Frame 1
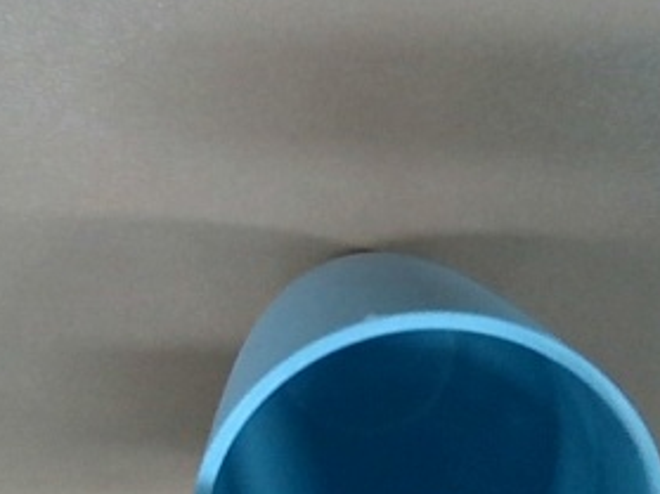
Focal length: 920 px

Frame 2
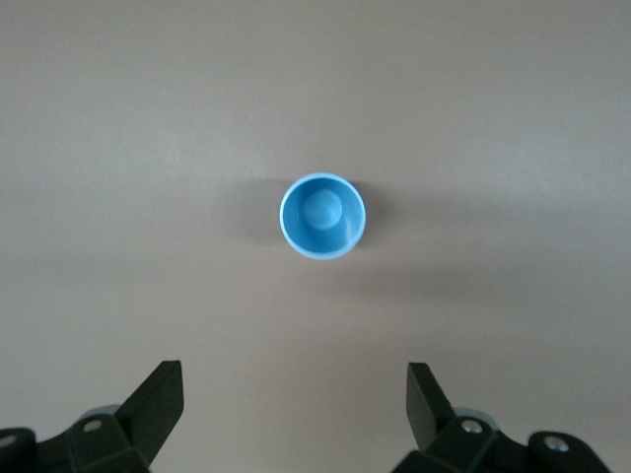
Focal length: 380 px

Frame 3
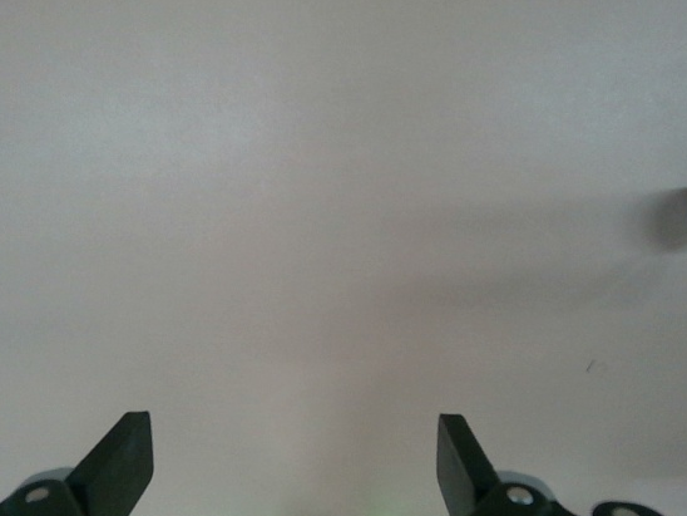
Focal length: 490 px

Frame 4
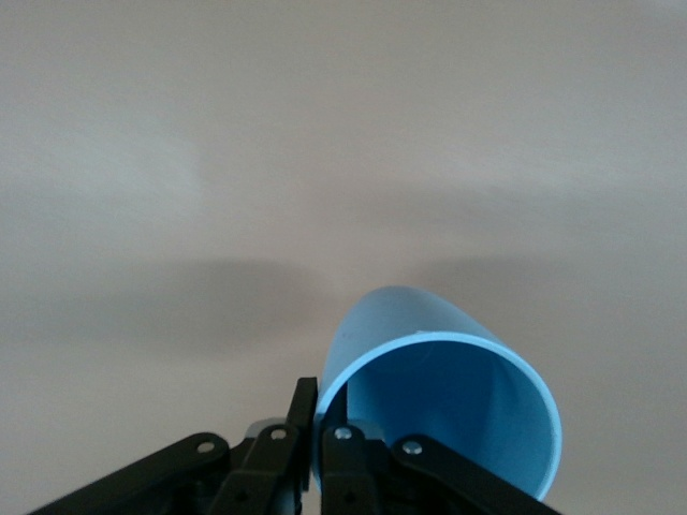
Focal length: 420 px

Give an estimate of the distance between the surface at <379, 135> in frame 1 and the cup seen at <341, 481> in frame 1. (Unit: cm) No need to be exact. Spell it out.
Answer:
nine centimetres
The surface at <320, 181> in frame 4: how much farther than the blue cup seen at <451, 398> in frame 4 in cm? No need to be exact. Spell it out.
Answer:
ten centimetres
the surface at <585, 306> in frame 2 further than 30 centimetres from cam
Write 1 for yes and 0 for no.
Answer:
1
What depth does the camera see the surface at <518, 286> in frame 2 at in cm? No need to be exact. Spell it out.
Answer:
forty-six centimetres
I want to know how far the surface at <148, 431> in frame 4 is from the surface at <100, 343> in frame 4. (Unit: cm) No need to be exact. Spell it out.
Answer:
eight centimetres
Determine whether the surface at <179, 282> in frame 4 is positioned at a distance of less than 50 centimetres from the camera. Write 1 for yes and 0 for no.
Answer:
1
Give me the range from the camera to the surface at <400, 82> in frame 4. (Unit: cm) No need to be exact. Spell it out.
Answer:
thirty centimetres
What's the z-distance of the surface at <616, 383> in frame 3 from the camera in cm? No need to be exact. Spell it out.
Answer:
sixty-six centimetres
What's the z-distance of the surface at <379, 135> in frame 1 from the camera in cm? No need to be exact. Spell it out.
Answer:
twenty-three centimetres
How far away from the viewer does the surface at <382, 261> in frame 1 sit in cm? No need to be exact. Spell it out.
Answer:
twenty-two centimetres
